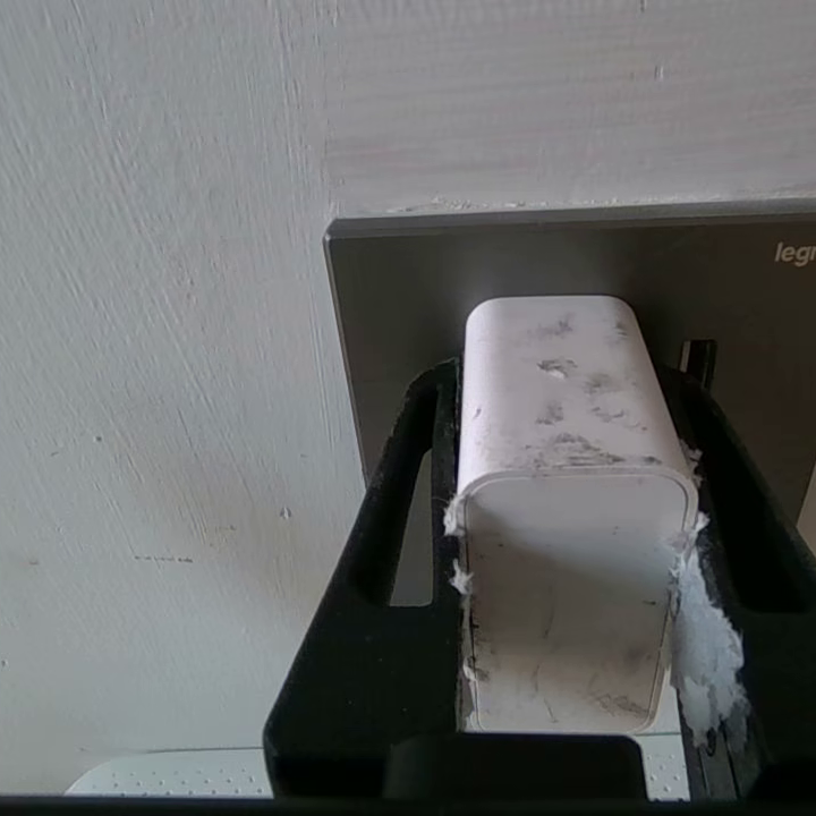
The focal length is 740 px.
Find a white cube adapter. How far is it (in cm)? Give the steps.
Location: (574, 511)
Edges: (447, 512), (696, 515)
Apparent size = √((696 - 447)² + (515 - 512)²) = 249 px
Physical size ≈ 3.1 cm
Distance = focal length × physical size / apparent size = 740 × 3.1 / 249 = 9.2 cm
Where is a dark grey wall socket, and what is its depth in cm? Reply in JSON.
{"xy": [740, 279], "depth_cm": 11.9}
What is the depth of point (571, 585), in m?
0.097
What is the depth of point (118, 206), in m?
0.121
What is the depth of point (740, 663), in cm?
7.6
